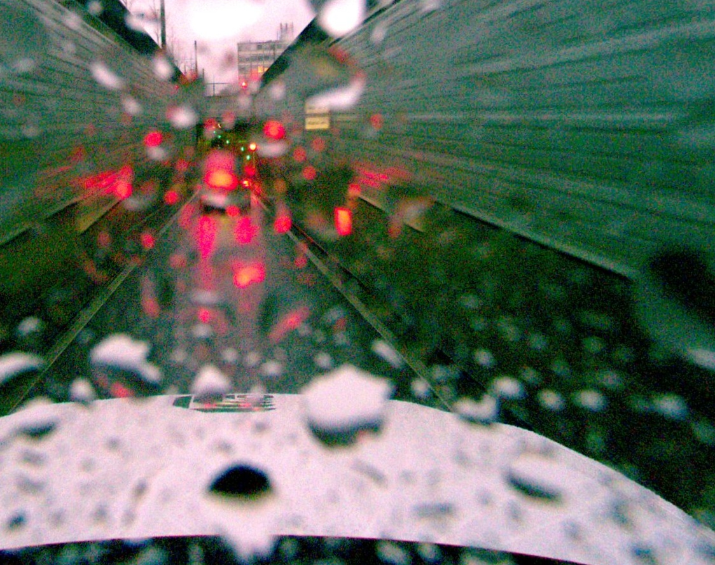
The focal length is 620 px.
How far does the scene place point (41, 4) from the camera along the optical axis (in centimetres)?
631

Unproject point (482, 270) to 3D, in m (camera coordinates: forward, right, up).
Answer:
(7.12, 1.23, 0.19)

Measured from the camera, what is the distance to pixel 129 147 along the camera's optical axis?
13.1 meters

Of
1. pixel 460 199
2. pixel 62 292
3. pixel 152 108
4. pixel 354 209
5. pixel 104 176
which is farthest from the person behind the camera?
pixel 152 108

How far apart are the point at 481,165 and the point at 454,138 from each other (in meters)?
0.77

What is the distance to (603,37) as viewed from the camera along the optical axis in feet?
15.0

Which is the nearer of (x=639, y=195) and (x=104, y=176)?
(x=639, y=195)

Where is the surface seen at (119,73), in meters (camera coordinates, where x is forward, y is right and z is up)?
(11.79, -5.00, 4.28)

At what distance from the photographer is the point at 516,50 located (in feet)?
19.0

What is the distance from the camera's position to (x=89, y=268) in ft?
27.0

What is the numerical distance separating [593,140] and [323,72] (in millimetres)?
10722

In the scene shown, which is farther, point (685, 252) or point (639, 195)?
point (639, 195)

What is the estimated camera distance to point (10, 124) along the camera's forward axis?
5417 millimetres

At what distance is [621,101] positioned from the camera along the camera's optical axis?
4.53 metres

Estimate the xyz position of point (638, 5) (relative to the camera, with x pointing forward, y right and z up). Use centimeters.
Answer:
(421, 176, 178)

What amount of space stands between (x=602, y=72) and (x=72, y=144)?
659cm

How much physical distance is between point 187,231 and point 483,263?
43.6ft

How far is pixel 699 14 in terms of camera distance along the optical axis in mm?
3786

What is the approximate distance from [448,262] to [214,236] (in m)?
12.1

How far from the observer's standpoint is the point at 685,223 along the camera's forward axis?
13.6 feet

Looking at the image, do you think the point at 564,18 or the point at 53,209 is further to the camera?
the point at 53,209

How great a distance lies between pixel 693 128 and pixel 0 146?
213 inches

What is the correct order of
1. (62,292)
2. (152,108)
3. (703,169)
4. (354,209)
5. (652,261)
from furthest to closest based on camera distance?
(152,108) > (354,209) > (62,292) > (652,261) > (703,169)
